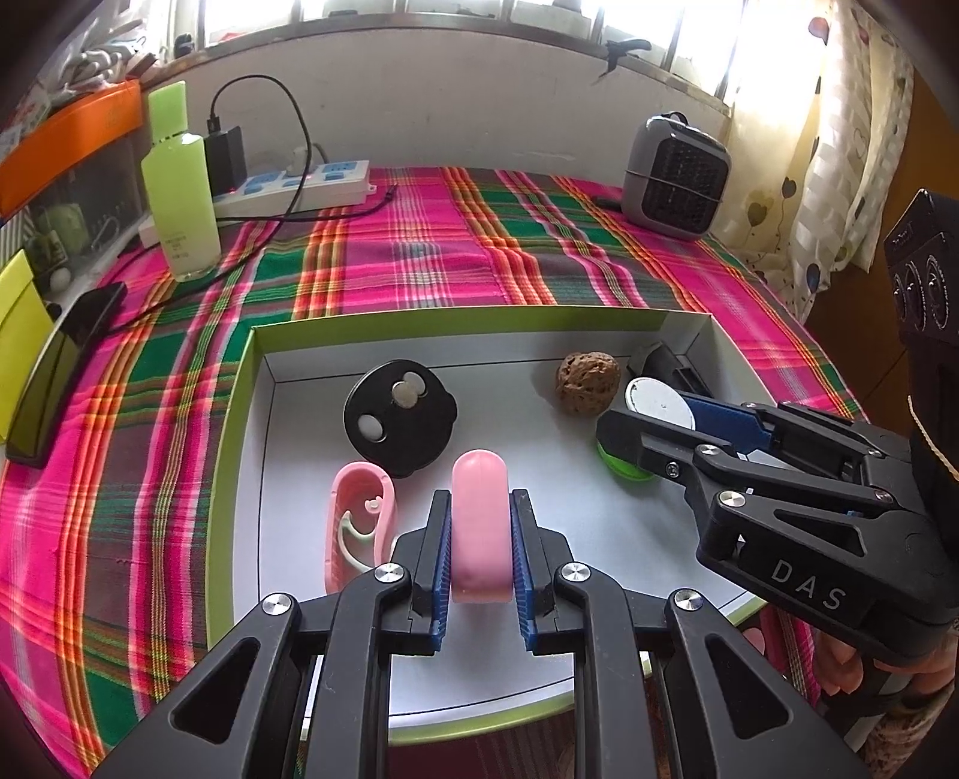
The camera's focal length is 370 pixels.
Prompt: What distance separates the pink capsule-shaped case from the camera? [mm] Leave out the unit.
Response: 102

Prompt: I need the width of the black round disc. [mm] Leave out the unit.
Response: 41

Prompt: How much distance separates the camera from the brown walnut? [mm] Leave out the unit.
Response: 148

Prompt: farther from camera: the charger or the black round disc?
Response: charger

